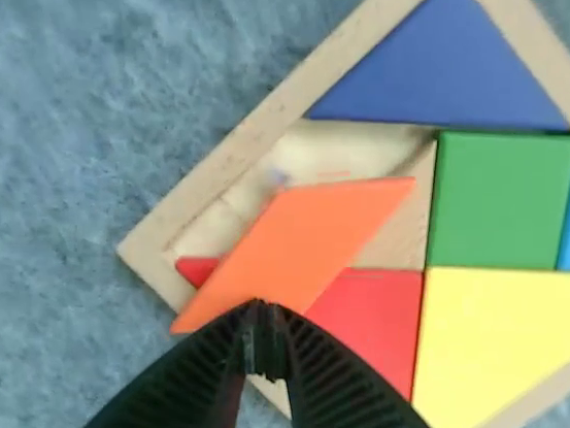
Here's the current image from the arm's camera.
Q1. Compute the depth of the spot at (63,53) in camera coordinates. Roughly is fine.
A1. I'd say 12 cm.

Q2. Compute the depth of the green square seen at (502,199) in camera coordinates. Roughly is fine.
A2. I'd say 12 cm.

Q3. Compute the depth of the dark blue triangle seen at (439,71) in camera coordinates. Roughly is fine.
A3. I'd say 11 cm.

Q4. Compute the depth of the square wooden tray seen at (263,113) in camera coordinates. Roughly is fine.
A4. I'd say 12 cm.

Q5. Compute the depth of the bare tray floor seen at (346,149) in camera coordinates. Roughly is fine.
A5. I'd say 12 cm.

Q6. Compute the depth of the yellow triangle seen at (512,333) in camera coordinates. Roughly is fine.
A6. I'd say 13 cm.

